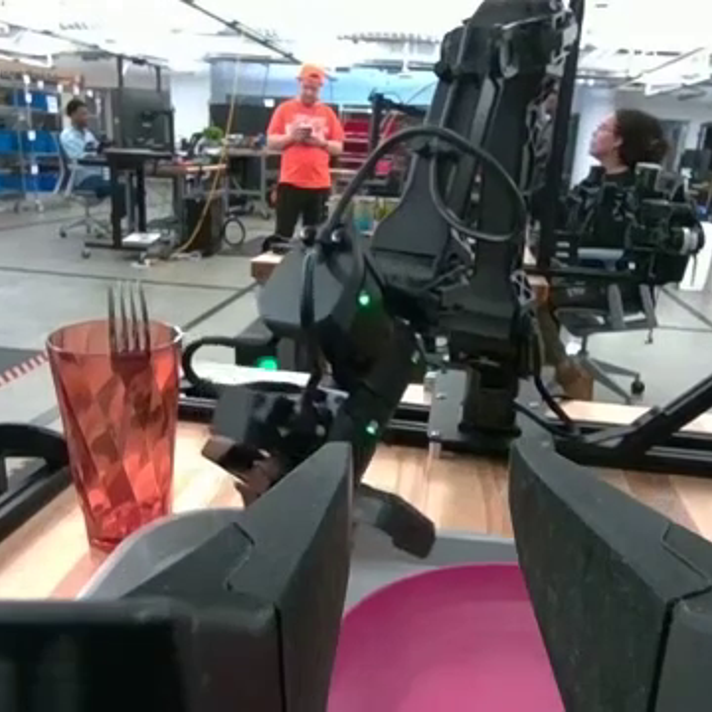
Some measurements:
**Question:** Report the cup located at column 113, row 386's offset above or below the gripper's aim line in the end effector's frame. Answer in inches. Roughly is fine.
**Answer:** 4 in down

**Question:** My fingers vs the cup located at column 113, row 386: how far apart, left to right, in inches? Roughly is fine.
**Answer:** 8 in left

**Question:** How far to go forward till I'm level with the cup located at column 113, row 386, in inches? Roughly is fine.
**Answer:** 12 in

